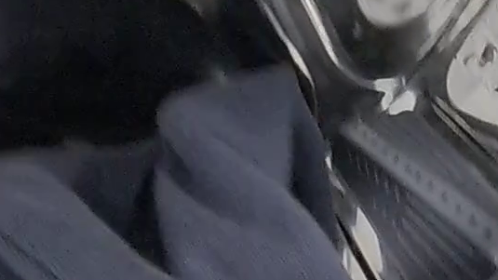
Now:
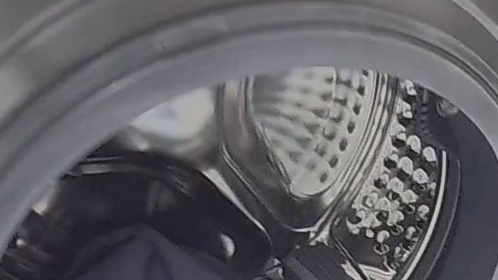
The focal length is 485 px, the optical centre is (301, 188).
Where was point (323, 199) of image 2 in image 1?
[423, 27]
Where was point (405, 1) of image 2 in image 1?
out of view
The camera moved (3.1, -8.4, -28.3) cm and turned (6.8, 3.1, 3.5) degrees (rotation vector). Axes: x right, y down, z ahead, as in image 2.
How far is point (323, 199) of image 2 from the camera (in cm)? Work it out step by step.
In image 1: (423, 27)
Lens distortion: too large to triangulate
Estimated depth ~ 60.3 cm
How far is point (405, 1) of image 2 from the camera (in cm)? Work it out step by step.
In image 1: out of view, so can't triangulate
Estimated depth ~ 17.1 cm
